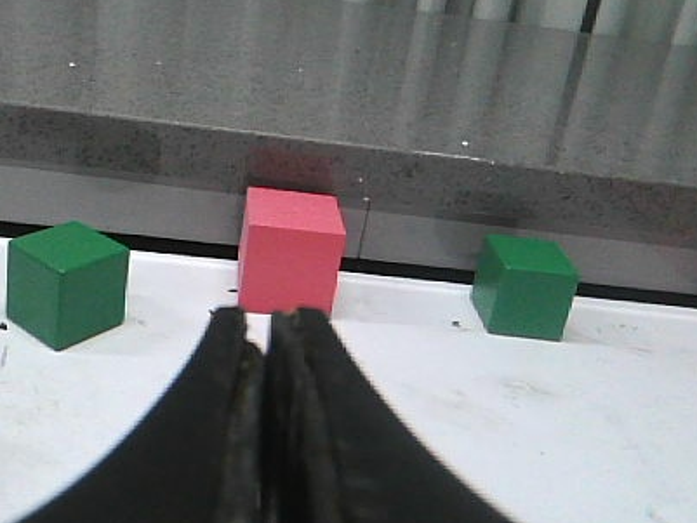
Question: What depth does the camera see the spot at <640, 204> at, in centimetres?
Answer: That's 60.3cm.

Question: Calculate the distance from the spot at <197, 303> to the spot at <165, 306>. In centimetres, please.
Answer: It comes to 2.0cm.

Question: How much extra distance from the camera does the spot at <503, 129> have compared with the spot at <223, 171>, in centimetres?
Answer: 9.3cm, approximately.

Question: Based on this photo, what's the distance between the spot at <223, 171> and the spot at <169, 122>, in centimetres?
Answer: It comes to 4.9cm.

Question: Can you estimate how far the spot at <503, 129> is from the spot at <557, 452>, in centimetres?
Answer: Straight line: 27.6cm.

